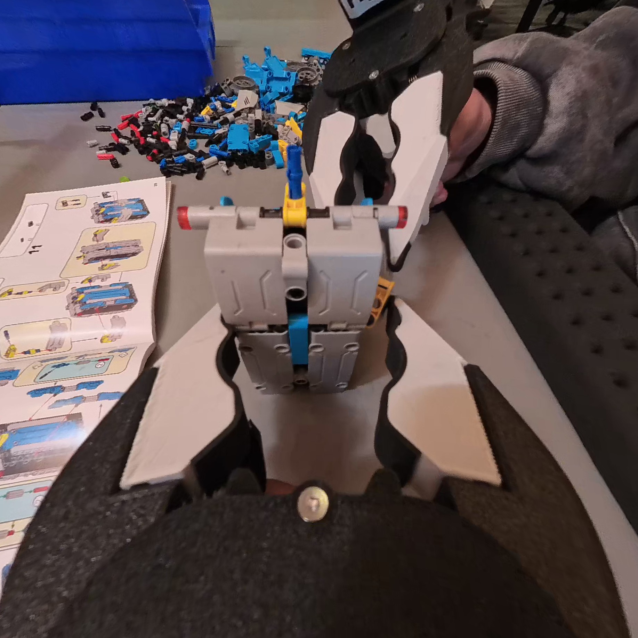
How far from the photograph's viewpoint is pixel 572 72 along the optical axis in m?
0.22

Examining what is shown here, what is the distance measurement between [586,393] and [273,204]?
0.28 meters

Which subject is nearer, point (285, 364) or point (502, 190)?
point (285, 364)

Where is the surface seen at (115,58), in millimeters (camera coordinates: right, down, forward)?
(-244, -312, 338)

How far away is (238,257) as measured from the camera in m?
0.09

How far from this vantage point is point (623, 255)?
0.923ft

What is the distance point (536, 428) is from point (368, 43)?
0.25m

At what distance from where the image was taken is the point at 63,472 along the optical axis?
0.06 m

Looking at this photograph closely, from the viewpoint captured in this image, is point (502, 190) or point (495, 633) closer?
point (495, 633)

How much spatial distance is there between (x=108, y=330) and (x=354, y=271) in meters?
0.18

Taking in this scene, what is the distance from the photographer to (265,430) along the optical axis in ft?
0.54

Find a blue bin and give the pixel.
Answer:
(91, 43)

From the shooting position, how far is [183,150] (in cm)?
30.5

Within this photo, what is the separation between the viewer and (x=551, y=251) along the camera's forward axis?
0.757ft

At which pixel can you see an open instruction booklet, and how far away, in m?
[73, 296], 0.194 m

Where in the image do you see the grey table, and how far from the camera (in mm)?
(434,277), 234 mm

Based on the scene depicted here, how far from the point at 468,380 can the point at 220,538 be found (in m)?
0.07

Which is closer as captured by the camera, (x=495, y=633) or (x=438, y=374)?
(x=495, y=633)

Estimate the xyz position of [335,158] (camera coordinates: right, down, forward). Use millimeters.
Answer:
(9, -91, 160)

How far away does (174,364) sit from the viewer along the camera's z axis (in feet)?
0.29
